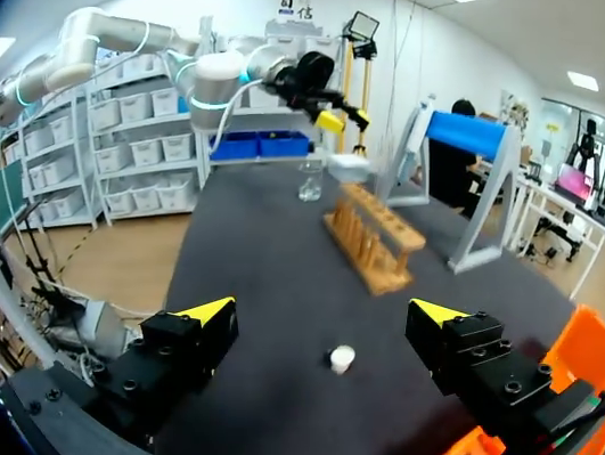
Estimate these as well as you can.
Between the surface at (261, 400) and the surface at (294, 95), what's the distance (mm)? 455 mm.
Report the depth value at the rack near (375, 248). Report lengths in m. 0.339 m.
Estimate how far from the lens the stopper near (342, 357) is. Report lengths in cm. 21.9 cm.
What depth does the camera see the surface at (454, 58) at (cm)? 223.8 cm.
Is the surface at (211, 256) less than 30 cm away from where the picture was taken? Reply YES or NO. NO.
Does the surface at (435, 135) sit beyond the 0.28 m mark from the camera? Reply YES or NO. YES.
